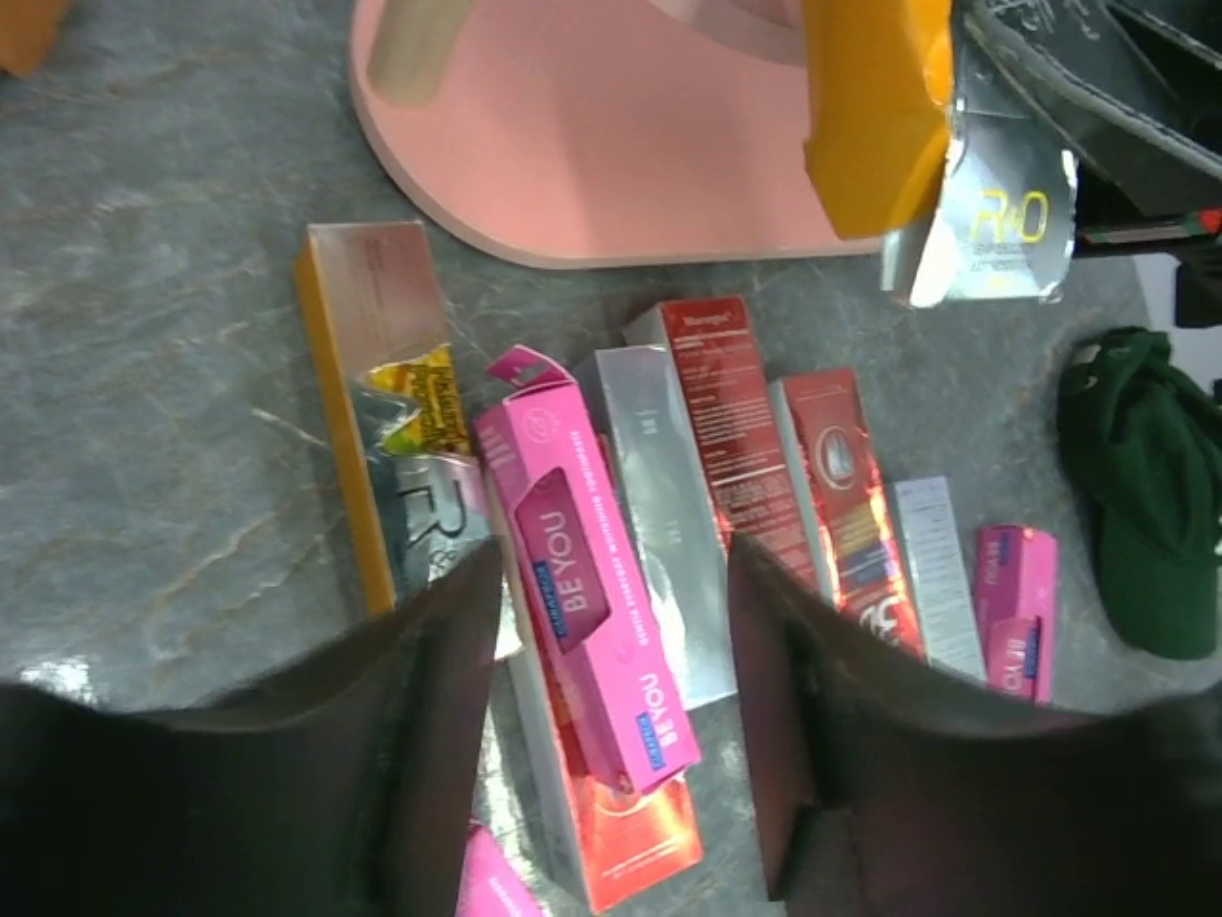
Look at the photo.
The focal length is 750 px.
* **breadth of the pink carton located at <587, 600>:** 4.7 cm.
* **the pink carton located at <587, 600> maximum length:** 17.9 cm.
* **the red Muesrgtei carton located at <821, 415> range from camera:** 40.6 cm.
